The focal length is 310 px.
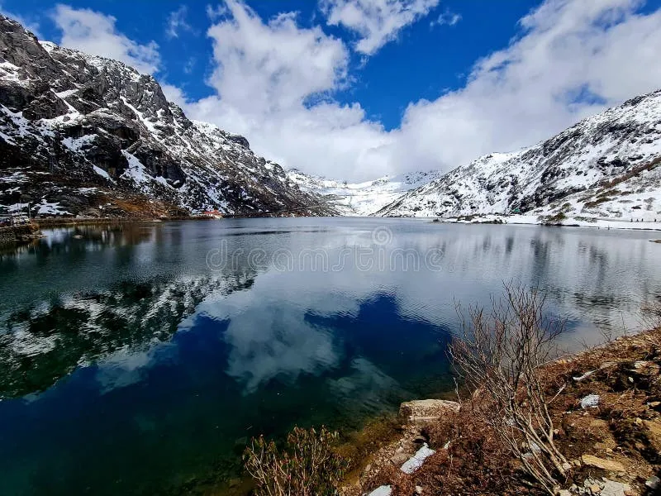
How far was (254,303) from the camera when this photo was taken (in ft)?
111

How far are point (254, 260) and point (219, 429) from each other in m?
44.8

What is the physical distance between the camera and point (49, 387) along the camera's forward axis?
18.4 m

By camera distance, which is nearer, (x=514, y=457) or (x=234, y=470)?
(x=514, y=457)

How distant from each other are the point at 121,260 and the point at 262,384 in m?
49.5

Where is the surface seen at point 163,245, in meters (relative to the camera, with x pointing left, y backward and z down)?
(40.91, -76.94, -0.71)

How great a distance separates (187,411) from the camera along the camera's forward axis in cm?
1639

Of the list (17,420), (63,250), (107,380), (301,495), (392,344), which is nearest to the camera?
(301,495)

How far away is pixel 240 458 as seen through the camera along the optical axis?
13.0 m

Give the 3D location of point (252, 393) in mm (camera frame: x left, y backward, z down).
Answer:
(4444, -17906, 8300)

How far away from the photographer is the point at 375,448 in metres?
13.1

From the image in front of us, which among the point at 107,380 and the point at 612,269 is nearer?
the point at 107,380

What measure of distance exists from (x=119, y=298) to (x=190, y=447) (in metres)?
26.8

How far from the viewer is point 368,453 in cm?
1280

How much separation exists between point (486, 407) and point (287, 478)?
8.48 metres

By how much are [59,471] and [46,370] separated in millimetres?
10580

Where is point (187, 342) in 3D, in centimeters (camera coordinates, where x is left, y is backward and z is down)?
(1119, -2470, 743)

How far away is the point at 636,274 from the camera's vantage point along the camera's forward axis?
4350cm

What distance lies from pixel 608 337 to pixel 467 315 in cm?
981

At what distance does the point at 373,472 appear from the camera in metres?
11.4

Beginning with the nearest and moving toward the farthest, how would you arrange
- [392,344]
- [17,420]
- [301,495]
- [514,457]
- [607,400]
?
[301,495] < [514,457] < [607,400] < [17,420] < [392,344]

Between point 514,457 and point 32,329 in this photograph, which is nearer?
point 514,457

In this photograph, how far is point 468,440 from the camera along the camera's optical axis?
431 inches
